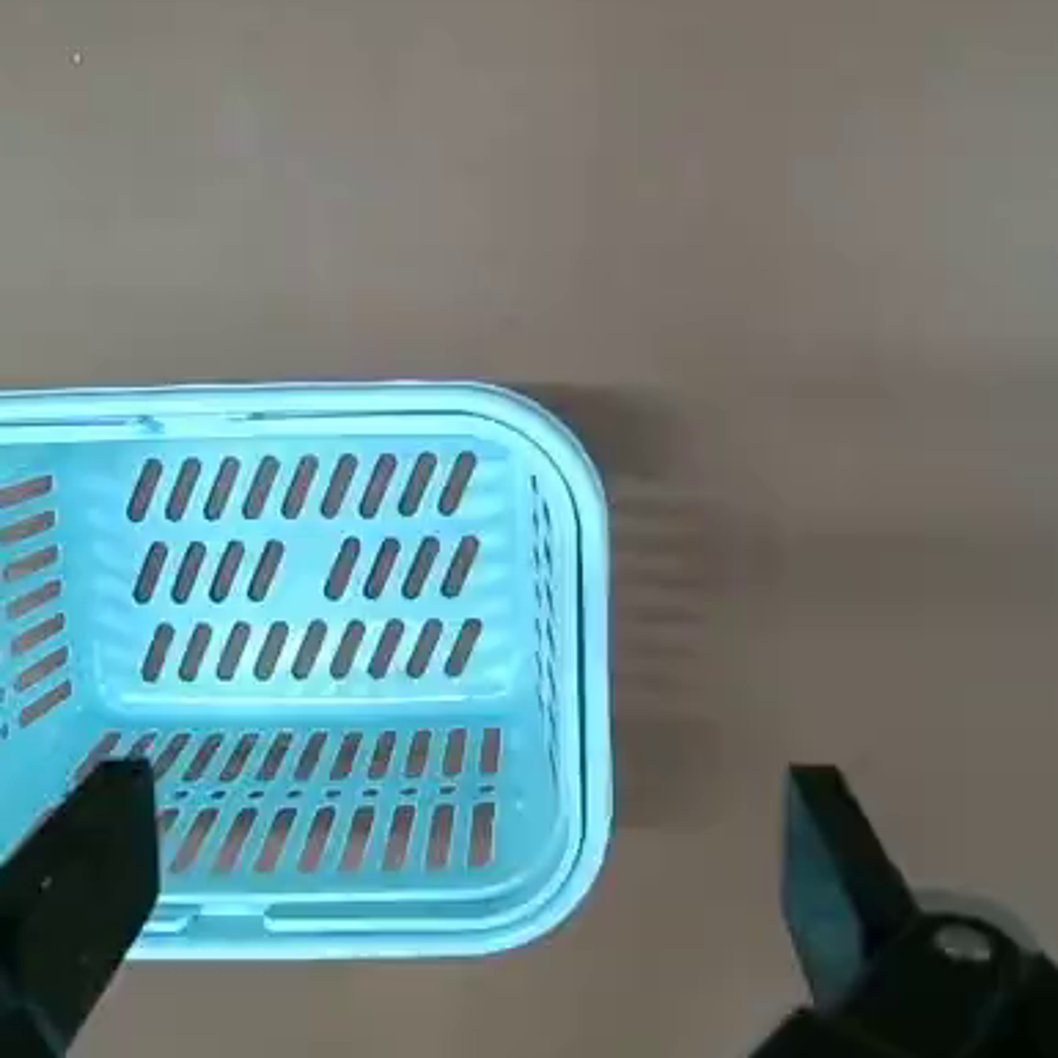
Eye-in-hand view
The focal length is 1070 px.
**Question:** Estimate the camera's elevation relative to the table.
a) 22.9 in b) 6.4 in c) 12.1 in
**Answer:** a) 22.9 in

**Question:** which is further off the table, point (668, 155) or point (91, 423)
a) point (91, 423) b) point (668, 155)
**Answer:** a) point (91, 423)

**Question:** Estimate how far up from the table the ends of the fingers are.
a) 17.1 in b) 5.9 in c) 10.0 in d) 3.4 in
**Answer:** a) 17.1 in

